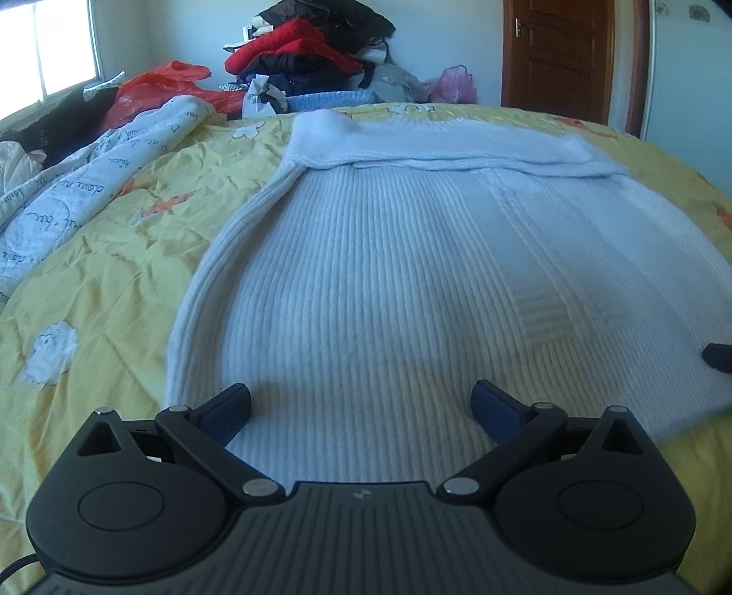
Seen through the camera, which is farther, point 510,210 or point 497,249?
point 510,210

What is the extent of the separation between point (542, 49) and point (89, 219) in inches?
104.17

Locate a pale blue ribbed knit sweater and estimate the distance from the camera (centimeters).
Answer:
(389,275), 20.7 centimeters

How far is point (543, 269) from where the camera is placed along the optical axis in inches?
8.05

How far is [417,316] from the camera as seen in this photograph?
0.180 meters

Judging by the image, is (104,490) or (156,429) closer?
(104,490)

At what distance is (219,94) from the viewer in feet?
2.561

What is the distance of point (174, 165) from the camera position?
0.424 m

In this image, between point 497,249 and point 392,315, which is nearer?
point 392,315

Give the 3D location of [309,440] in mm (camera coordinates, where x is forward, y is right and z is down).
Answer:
(132, -21, 55)

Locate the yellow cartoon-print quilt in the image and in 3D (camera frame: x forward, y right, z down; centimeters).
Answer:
(92, 284), at (23.2, -23.5, -1.9)

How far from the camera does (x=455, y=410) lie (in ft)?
0.457

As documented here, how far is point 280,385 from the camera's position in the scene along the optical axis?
0.153 meters

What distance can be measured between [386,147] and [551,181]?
0.188 meters

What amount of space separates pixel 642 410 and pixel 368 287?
0.168 metres

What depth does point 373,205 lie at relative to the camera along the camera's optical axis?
0.910ft

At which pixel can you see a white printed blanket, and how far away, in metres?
(92, 170), 0.361 metres

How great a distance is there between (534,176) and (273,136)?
390 millimetres

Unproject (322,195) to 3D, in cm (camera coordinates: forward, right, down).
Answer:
(30.3, -3.6, -10.1)

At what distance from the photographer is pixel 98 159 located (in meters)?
0.377
